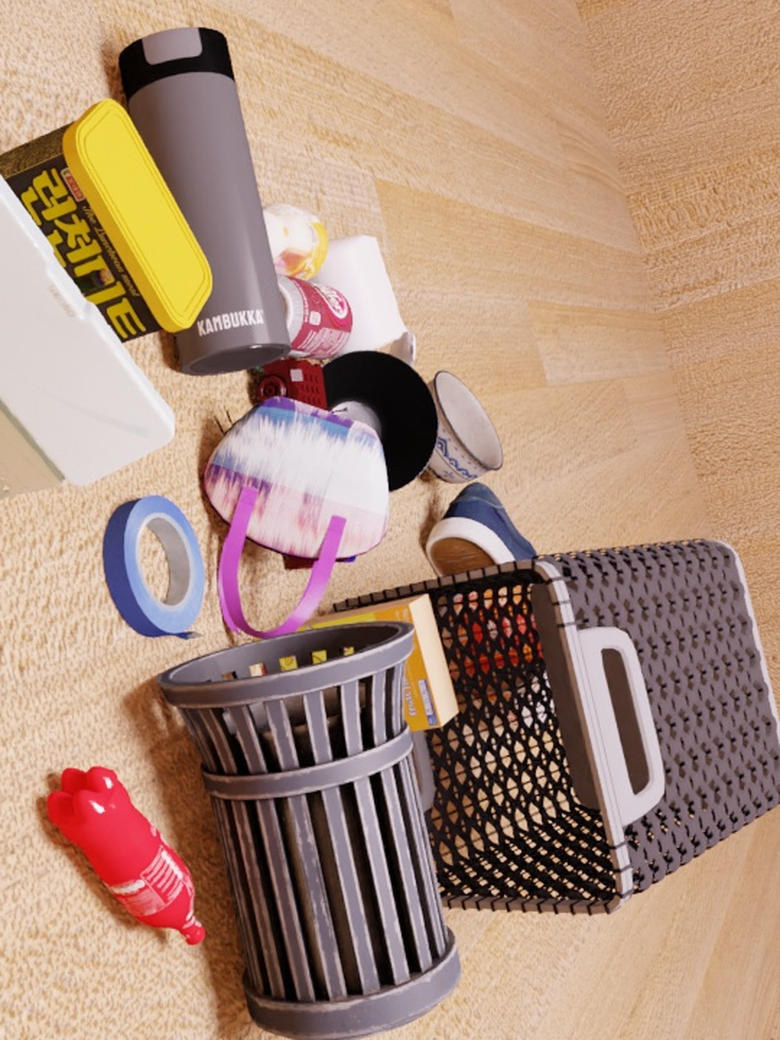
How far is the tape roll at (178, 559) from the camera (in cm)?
86.4
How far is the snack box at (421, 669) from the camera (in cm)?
96.4
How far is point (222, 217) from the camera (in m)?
0.927
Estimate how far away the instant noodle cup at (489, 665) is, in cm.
129.7
